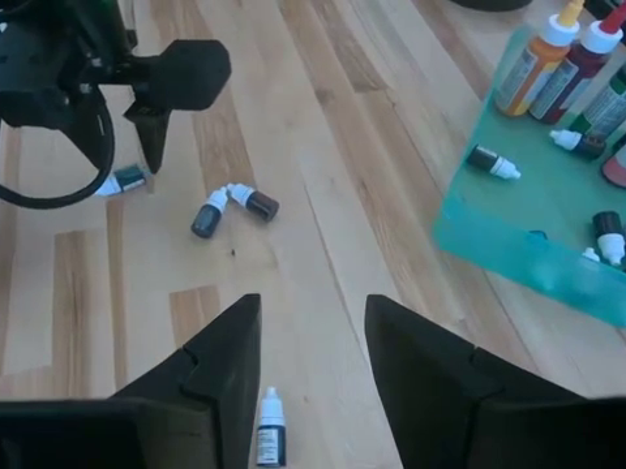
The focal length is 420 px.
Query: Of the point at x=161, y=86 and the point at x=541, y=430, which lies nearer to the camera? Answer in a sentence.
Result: Of the point at x=161, y=86 and the point at x=541, y=430, the camera is closer to the point at x=541, y=430.
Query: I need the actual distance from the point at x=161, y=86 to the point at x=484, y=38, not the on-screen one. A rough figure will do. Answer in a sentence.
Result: The actual distance between the point at x=161, y=86 and the point at x=484, y=38 is close to 44 cm.
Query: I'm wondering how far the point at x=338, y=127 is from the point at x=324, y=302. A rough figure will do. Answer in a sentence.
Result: The distance from the point at x=324, y=302 to the point at x=338, y=127 is 19 cm.
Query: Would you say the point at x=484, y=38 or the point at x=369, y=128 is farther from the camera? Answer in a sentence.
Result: Comparing the point at x=369, y=128 and the point at x=484, y=38, the more distant object is the point at x=484, y=38.
